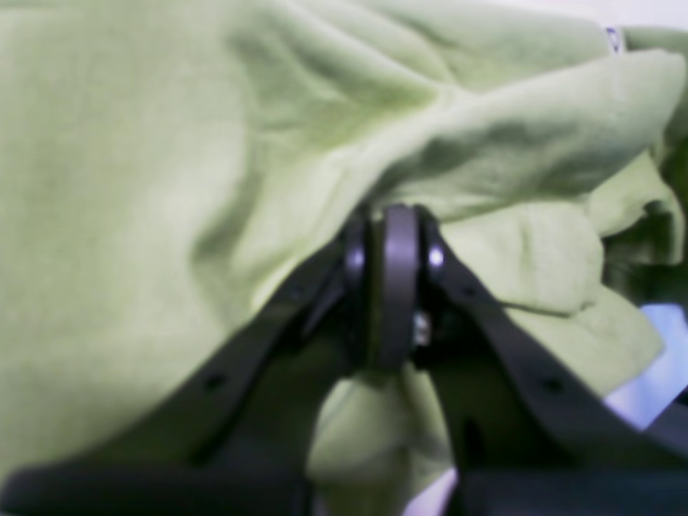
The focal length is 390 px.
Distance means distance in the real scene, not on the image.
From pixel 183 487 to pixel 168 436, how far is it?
0.017m

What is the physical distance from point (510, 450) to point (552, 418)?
11 mm

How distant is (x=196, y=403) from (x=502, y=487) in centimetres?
4.4

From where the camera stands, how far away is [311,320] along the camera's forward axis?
8.4 centimetres

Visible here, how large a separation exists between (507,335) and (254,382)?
4.5cm

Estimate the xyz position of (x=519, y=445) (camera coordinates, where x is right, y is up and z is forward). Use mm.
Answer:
(27, -29, 57)

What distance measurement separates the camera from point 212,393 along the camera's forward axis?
63 millimetres

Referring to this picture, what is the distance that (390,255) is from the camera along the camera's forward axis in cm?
9.1

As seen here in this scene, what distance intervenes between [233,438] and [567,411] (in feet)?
0.162

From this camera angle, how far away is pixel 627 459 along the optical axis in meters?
0.046

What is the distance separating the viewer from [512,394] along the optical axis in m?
0.060

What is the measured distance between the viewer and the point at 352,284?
3.70 inches

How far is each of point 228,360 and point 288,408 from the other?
0.051 ft

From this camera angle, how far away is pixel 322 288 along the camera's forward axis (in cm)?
8.8

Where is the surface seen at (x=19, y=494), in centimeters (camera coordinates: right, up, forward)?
(-3.2, -2.4, 4.1)

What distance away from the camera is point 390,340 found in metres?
0.095

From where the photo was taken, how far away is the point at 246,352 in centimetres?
7.0

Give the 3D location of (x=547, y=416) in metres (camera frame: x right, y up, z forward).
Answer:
(0.030, -0.023, 0.053)
